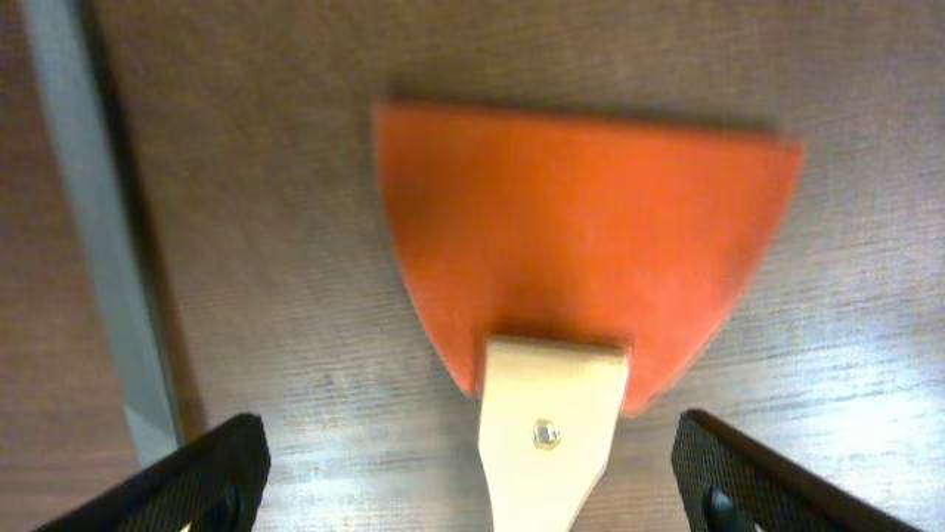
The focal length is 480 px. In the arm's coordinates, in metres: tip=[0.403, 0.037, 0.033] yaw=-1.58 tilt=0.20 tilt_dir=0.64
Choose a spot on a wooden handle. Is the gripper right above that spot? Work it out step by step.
Wooden handle: at (555, 383)
Spot straight below the gripper: (484, 369)
Error right in the image: about 0.018 m
Error up in the image: about -0.002 m
Image right, in the arm's axes = (cos(yaw), sin(yaw)) = (cos(-1.58), sin(-1.58)) = (-0.009, -1.000)
Image up, in the arm's axes = (-sin(yaw), cos(yaw)) = (1.000, -0.009)
Move = error right * image right + error up * image up = 0.018 * (-0.009, -1.000) + (-0.002) * (1.000, -0.009) = (-0.002, -0.018) m
New position = tip + move = (0.403, 0.037) + (-0.002, -0.018) = (0.401, 0.019) m
Distance to move = sqrt((-0.002)^2 + (-0.018)^2) = 0.018 m
Lined up (within 0.02 m)? 0.018 < 0.02, so yes
